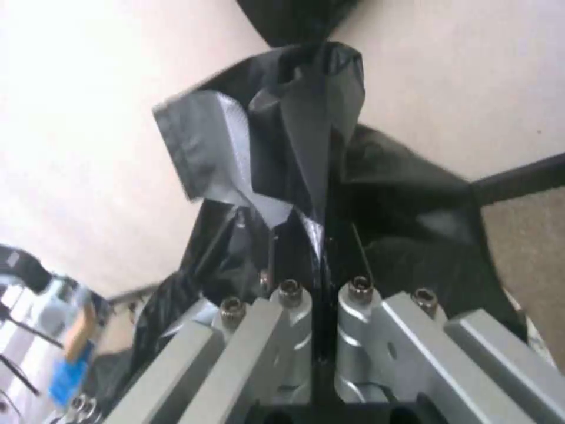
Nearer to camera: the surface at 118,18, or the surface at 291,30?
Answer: the surface at 291,30
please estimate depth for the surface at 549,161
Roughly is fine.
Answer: 47 centimetres
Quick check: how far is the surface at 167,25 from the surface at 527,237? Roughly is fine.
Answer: 65 centimetres
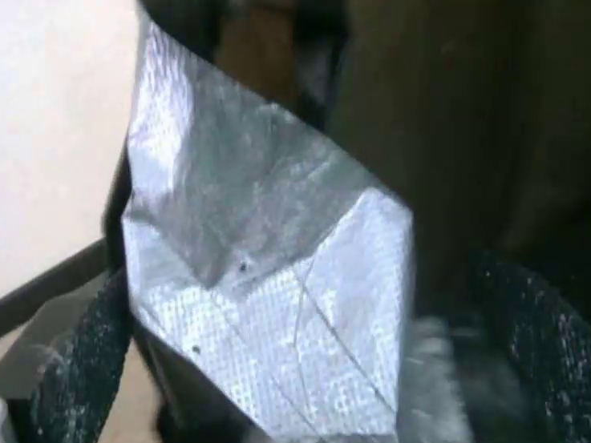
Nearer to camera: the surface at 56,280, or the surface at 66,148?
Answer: the surface at 66,148
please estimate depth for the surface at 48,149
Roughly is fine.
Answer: 50 centimetres
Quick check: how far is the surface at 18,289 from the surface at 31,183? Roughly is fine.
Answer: 17 centimetres
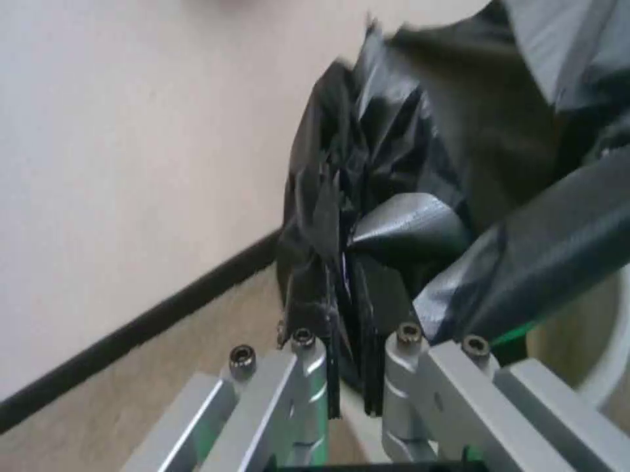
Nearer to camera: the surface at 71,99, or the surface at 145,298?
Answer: the surface at 71,99
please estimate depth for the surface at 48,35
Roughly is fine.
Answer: 37 centimetres
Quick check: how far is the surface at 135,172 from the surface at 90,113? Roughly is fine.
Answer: 9 centimetres
